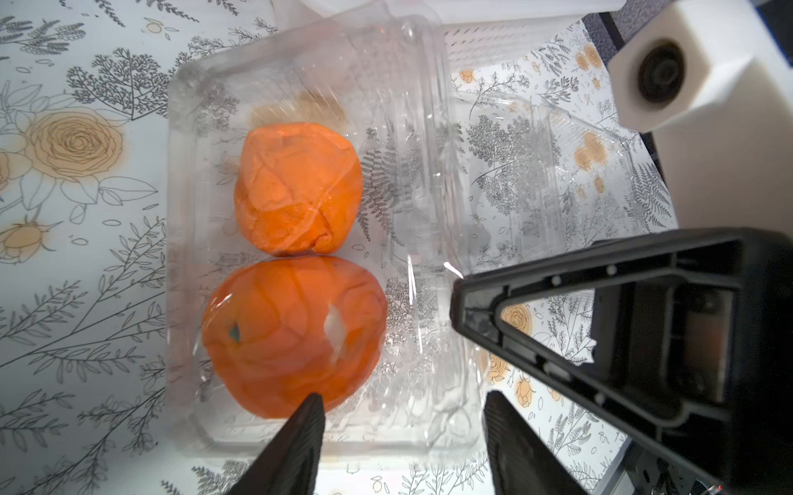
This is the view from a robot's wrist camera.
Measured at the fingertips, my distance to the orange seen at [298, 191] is 9.4cm.
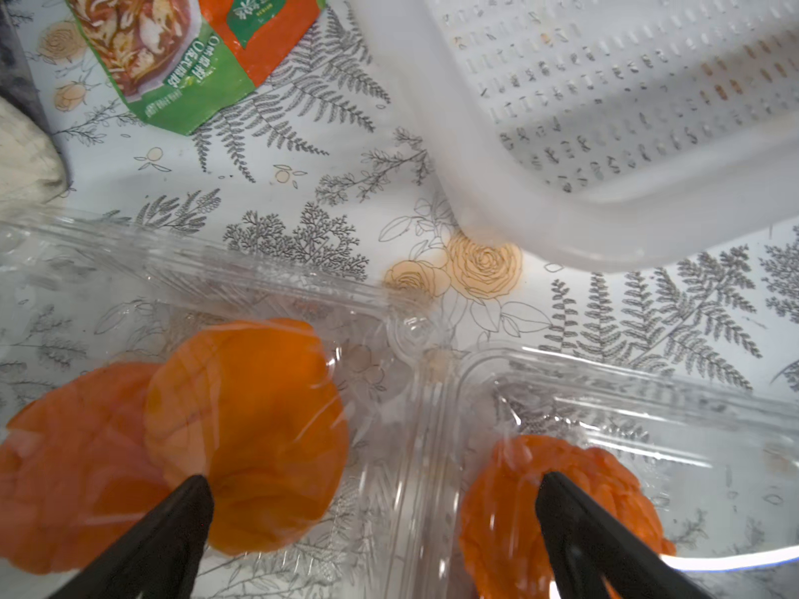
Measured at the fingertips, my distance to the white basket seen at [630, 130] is 21.4cm.
